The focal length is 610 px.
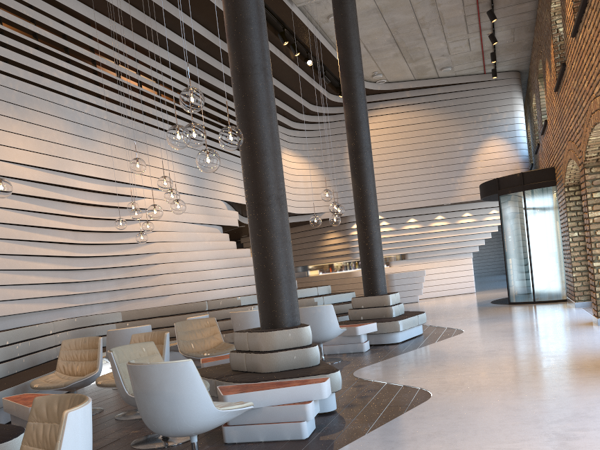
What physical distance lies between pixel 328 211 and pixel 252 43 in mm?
12269

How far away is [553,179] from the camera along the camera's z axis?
498 inches

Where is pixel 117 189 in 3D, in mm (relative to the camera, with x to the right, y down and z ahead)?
(-2765, -528, 9433)

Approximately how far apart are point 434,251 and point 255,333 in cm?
1418

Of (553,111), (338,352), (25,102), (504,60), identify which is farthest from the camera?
(504,60)

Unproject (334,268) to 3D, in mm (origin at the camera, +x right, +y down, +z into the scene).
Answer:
(1115, 1402, 19401)

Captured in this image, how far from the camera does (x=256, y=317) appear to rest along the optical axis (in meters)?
8.37

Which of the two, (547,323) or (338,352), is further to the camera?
(547,323)

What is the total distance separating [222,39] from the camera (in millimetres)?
12105

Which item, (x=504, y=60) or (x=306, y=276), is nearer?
(x=504, y=60)

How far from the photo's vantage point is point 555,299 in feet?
41.0

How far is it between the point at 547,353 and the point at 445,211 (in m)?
11.8

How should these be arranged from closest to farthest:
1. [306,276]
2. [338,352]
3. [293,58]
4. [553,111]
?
[338,352], [553,111], [293,58], [306,276]

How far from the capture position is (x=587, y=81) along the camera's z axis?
7.56 m

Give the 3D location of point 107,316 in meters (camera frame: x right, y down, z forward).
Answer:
(-3.10, 1.48, 9.79)

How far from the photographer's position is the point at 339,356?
27.0 feet

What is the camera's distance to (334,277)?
62.4 ft

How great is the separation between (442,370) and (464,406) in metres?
1.63

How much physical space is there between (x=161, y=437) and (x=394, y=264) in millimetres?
14546

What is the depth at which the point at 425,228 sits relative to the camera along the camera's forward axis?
1839 centimetres

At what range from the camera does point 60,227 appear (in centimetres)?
838

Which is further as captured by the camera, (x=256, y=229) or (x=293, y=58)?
(x=293, y=58)

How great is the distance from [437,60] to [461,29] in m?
1.92
